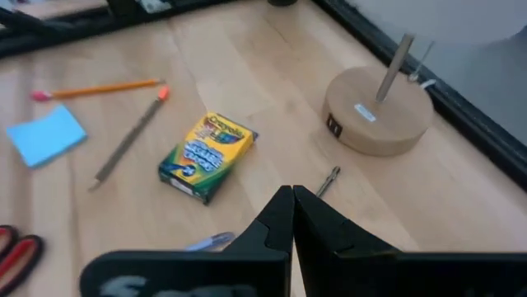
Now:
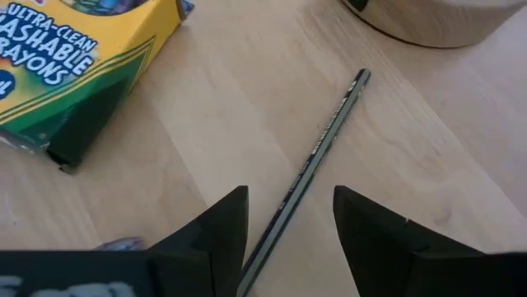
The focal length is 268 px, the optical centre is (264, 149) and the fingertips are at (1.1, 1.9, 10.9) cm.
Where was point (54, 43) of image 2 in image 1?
[208, 155]
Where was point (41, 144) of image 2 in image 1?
[204, 193]
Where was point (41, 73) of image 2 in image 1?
[204, 166]
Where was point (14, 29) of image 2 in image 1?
[195, 149]
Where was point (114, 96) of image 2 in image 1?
[226, 175]
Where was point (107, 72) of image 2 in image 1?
[227, 166]
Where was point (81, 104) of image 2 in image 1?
[218, 179]
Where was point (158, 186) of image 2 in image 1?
[240, 213]
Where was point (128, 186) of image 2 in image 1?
[229, 213]
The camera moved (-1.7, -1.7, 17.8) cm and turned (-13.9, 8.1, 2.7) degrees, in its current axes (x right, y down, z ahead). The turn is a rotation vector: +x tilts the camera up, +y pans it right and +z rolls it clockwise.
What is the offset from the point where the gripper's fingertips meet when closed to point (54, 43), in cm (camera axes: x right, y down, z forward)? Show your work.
Match in image 1: (208, 155)
Lens distortion: small
Corrected for the turn = (208, 155) rotated by (13.9, -8.1, -2.7) degrees = (164, 92)
Disparity in x = 164 - 54 = 110 px
Pixels from centre = 164 - 264 = -100 px
Depth = (focal length * move right - pixels from centre * move ahead) / disparity = (268 * (-1.7) - (-100) * 17.8) / 110 = (-455.6 - (-1780)) / 110 = 1324.4 / 110 = 12.0 cm
Right of the camera = (x - centre x) * depth / focal length = (54 - 264) * 12.0 / 268 = -9.4 cm
Down from the camera = (y - centre y) * depth / focal length = (43 - 149) * 12.0 / 268 = -4.7 cm
Offset = (right, down, depth) - fingertips = (-9.4, -4.7, 12.0) - (1.1, 1.9, 10.9) = (-10.5, -6.6, 1.1) cm
Between the fingers? no
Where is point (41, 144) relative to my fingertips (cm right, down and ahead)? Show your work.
Match in image 1: (204, 193)
Lens distortion: small
Corrected for the turn = (204, 193) rotated by (13.9, -8.1, -2.7) degrees = (164, 132)
Disparity in x = 164 - 41 = 123 px
Pixels from centre = 164 - 264 = -100 px
Depth = (focal length * move right - pixels from centre * move ahead) / disparity = (268 * (-1.7) - (-100) * 17.8) / 123 = (-455.6 - (-1780)) / 123 = 1324.4 / 123 = 10.8 cm
Right of the camera = (x - centre x) * depth / focal length = (41 - 264) * 10.8 / 268 = -9.0 cm
Down from the camera = (y - centre y) * depth / focal length = (144 - 149) * 10.8 / 268 = -0.2 cm
Offset = (right, down, depth) - fingertips = (-9.0, -0.2, 10.8) - (1.1, 1.9, 10.9) = (-10.1, -2.1, -0.1) cm
Between the fingers? no
